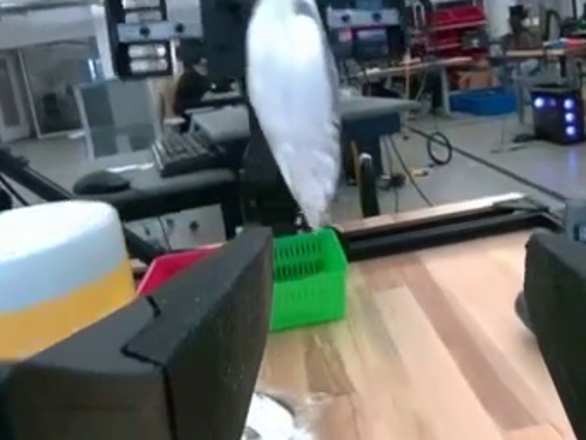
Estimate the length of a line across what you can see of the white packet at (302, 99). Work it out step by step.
Physical size ~ 3.7 cm
Endpoints: (252, 102), (338, 98)
Apparent size = sqrt((338 - 252)**2 + (102 - 98)**2) = 86 px
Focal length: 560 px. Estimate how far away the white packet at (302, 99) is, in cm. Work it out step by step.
Distance = focal length * physical size / apparent size = 560 * 3.7 / 86 = 24.1 cm
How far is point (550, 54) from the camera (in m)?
5.08
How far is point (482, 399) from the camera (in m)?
0.44
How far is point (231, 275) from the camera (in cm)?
8.2
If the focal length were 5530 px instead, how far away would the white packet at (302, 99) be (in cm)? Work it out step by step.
Distance = focal length * physical size / apparent size = 5530 * 3.7 / 86 = 237.9 cm
